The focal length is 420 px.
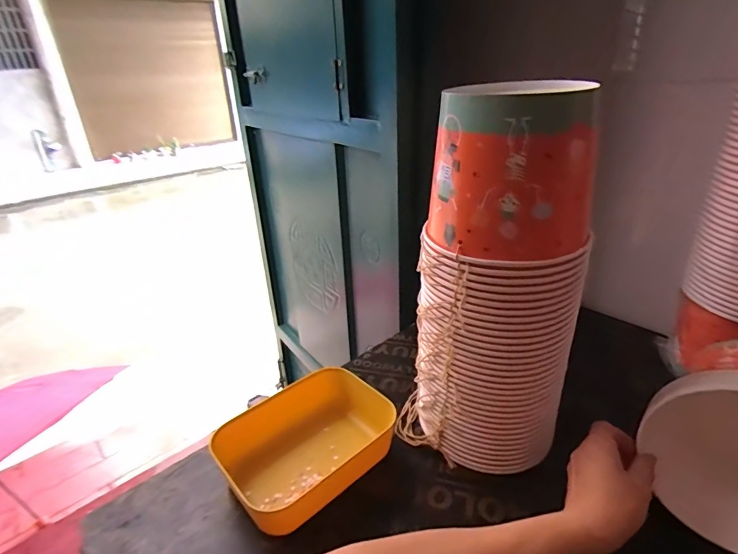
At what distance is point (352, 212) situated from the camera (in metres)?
0.870

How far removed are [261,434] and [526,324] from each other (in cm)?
33.5

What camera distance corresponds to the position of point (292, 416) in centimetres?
53.3

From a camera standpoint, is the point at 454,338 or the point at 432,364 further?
the point at 432,364

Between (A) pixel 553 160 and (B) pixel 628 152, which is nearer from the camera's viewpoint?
(A) pixel 553 160

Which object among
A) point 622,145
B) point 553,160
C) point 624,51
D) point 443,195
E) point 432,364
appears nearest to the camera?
point 553,160

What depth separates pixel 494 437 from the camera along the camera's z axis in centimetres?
46.9

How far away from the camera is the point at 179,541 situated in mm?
422

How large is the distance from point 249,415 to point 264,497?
9.1 cm

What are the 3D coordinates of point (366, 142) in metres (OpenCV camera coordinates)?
(-0.004, -0.234, 0.728)

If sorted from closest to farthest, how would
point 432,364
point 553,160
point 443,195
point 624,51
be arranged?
point 553,160 < point 443,195 < point 432,364 < point 624,51

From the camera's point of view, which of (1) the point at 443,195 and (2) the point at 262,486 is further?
(2) the point at 262,486

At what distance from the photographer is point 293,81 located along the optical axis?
1.075 m

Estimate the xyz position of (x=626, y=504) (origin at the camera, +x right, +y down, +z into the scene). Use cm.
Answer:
(21.7, 19.1, 35.3)

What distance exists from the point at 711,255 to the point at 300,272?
0.927 meters

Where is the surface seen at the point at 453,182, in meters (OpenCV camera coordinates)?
(0.074, -0.083, 0.369)

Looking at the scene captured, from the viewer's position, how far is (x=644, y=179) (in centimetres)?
104.0

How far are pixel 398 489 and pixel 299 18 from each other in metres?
1.053

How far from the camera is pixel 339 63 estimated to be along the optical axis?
70.9 cm

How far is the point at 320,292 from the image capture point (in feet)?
3.600

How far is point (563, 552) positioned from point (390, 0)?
0.665 meters

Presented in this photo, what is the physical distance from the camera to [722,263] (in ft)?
1.624

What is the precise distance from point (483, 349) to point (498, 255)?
11.4 centimetres
